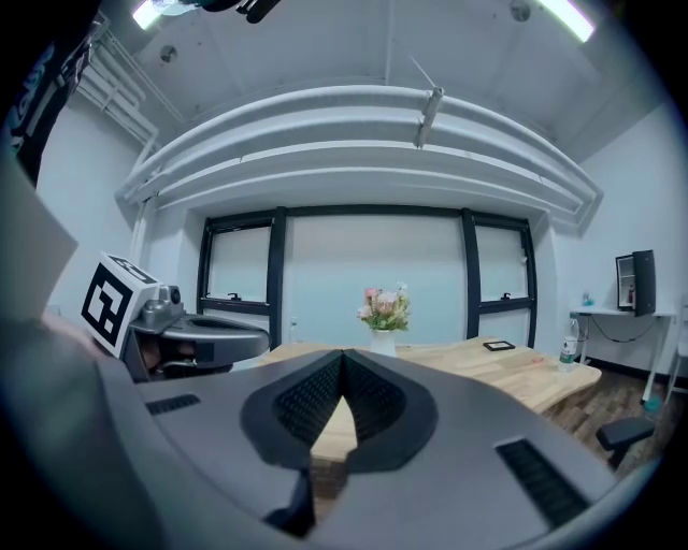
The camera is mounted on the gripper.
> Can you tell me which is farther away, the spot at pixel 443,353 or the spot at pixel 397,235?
the spot at pixel 397,235
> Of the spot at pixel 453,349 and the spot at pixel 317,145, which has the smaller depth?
the spot at pixel 453,349
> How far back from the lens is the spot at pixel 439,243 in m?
1.30m
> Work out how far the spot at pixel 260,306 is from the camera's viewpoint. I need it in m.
1.27m
